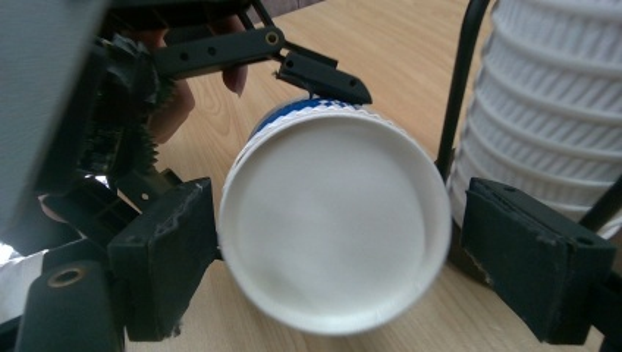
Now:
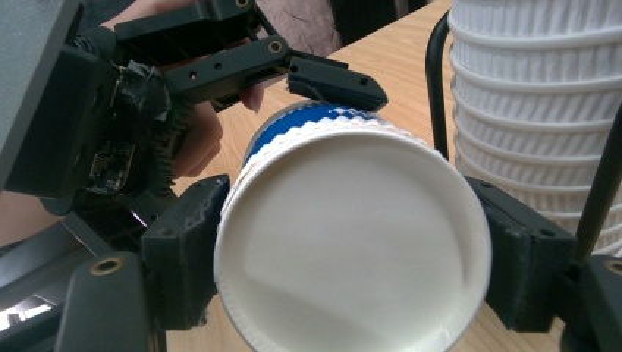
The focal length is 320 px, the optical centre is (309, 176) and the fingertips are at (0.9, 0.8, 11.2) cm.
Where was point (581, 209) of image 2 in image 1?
[591, 203]
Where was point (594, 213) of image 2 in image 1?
[607, 207]
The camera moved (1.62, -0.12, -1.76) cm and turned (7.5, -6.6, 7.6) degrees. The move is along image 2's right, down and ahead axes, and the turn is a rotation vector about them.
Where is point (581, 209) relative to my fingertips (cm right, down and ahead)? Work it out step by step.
Match in image 1: (591, 203)
Lens distortion: small
Without the rotation = (591, 203) rotated by (-7.5, 6.6, -7.6) degrees = (673, 206)
Shift in x = 673 - 581 = 92 px
Pixels from centre = 673 - 309 = 364 px
Depth = (focal length * move right - pixels from centre * move ahead) / shift = (320 * 1.62 - 364 * (-1.76)) / 92 = (518.4 - (-640.64)) / 92 = 1159.04 / 92 = 12.6 cm
Right of the camera: about 10.9 cm
Down from the camera: about 1.3 cm
From the fingertips = (right, down, depth) - fingertips = (10.9, 1.3, 12.6) - (0.9, 0.8, 11.2) = (10.0, 0.5, 1.4) cm
Between the fingers? no
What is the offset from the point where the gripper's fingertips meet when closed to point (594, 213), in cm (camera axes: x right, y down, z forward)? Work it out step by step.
Match in image 1: (607, 207)
Lens distortion: small
Without the rotation = (607, 207) rotated by (-7.5, 6.6, -7.6) degrees = (694, 208)
Shift in x = 694 - 594 = 100 px
Pixels from centre = 694 - 309 = 385 px
Depth = (focal length * move right - pixels from centre * move ahead) / shift = (320 * 1.62 - 385 * (-1.76)) / 100 = (518.4 - (-677.6)) / 100 = 1196 / 100 = 12.0 cm
Right of the camera = (x - centre x) * depth / focal length = (594 - 309) * 12.0 / 320 = 10.7 cm
Down from the camera = (y - centre y) * depth / focal length = (213 - 176) * 12.0 / 320 = 1.4 cm
From the fingertips = (right, down, depth) - fingertips = (10.7, 1.4, 12.0) - (0.9, 0.8, 11.2) = (9.8, 0.6, 0.8) cm
Between the fingers? no
